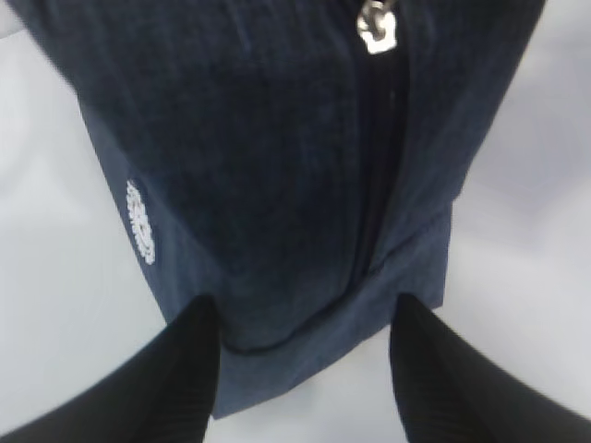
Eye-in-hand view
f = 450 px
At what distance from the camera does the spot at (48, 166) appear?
11.4 inches.
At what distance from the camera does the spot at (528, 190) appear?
10.3 inches.
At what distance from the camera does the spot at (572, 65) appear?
12.6 inches.
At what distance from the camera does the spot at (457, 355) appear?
3.5 inches.
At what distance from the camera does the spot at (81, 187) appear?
11.0 inches.
